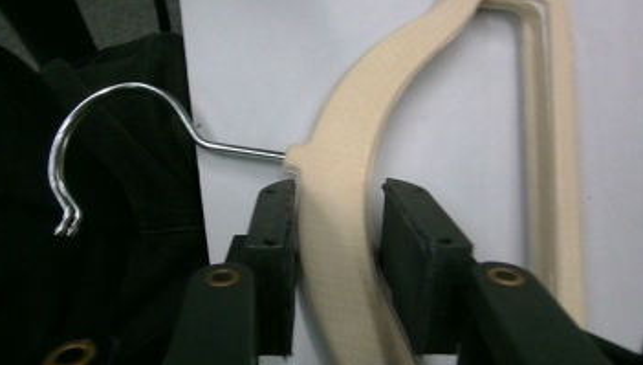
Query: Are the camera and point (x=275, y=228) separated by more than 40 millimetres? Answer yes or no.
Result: yes
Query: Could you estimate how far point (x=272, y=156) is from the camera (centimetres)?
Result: 11.9 centimetres
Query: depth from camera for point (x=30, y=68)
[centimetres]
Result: 21.6 centimetres
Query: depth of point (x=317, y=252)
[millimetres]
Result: 92 millimetres
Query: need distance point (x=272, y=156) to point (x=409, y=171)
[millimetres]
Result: 41 millimetres
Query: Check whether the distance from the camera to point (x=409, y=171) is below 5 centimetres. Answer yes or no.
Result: no
